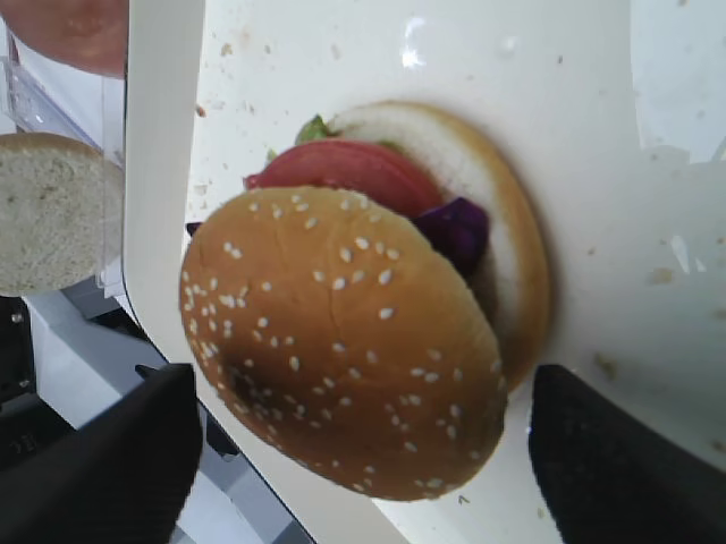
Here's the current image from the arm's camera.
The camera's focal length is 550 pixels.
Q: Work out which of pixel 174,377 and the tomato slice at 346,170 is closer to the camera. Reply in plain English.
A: The nearer one is pixel 174,377.
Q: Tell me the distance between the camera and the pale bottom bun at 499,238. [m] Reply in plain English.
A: It's roughly 0.122 m from the lens.
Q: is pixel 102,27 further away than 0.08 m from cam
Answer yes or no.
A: yes
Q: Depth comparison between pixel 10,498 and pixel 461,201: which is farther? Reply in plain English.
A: Pixel 461,201 is deeper.
